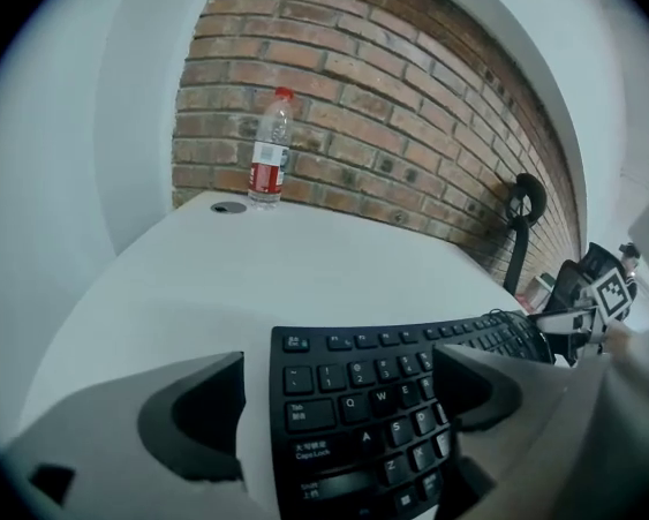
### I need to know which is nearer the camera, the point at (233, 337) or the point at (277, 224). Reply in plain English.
The point at (233, 337) is nearer the lens.

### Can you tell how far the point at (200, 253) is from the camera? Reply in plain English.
I'd estimate 19 cm.

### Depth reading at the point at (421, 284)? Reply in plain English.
Somewhere near 25 cm.

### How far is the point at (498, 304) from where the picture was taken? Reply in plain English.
The depth is 26 cm.

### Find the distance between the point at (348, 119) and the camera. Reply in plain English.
Looks like 32 cm.

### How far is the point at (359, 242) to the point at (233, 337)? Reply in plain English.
Somewhere around 25 cm.

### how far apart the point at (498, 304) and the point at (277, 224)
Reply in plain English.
I get 48 cm.

